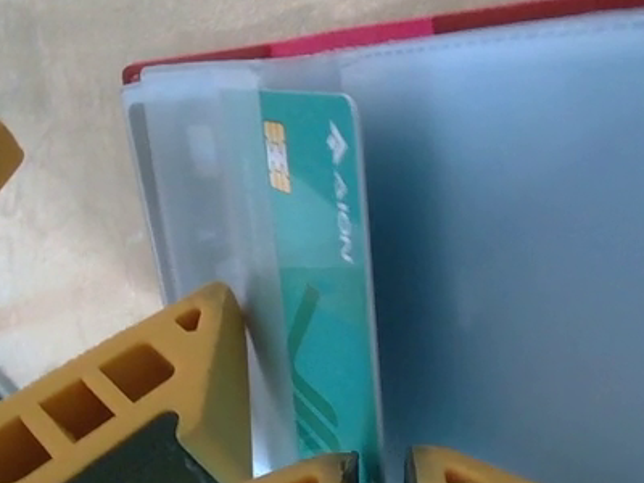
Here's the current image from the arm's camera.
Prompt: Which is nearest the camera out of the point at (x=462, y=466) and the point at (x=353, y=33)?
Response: the point at (x=462, y=466)

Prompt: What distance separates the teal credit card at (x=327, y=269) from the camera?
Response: about 9.9 cm

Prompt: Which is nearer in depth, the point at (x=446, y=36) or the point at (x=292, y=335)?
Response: the point at (x=446, y=36)

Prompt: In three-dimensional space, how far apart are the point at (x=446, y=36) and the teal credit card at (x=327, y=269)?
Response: about 3.9 cm

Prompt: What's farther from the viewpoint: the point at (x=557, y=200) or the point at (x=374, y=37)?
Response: the point at (x=374, y=37)

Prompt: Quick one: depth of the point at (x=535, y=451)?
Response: about 9.6 cm

